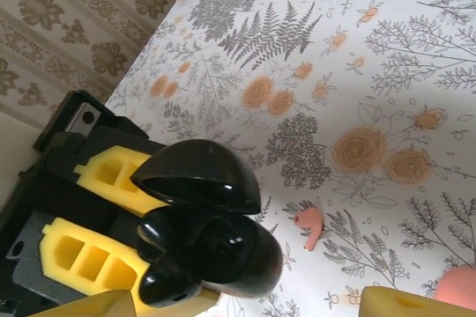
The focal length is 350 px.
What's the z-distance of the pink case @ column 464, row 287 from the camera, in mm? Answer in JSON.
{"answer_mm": 175}
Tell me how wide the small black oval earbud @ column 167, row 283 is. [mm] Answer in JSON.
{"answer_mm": 14}
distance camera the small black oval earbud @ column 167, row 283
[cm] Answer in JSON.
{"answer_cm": 8.6}
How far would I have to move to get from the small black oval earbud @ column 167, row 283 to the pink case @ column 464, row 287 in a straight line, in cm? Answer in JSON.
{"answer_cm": 16.3}
